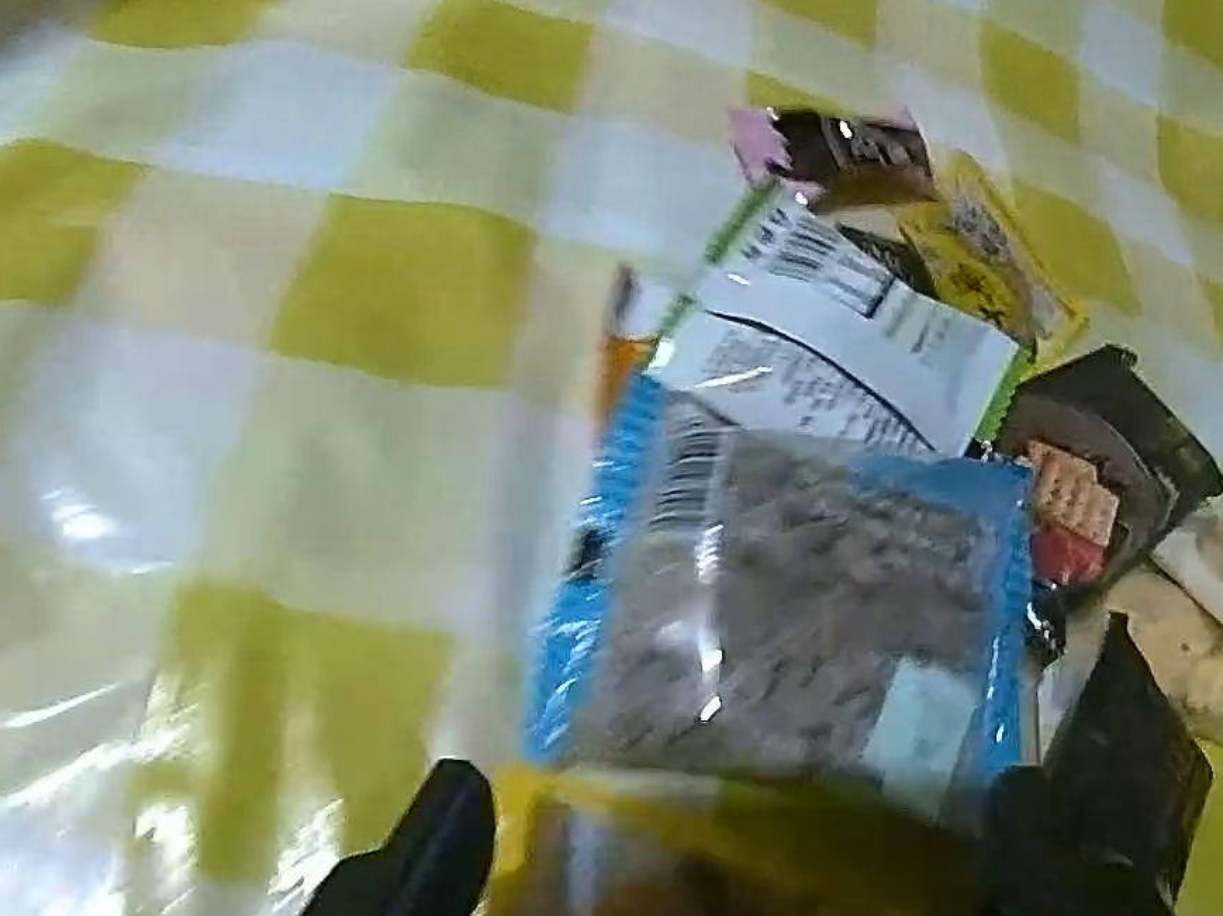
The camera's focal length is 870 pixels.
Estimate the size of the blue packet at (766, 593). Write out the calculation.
True span: about 9.4 cm
Edges: (573, 565), (1021, 632)
Span in the image = sqrt((1021 - 573)^2 + (632 - 565)^2) = 453 px
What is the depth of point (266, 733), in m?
0.142
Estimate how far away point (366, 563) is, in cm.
16.3
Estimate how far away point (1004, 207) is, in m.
0.281
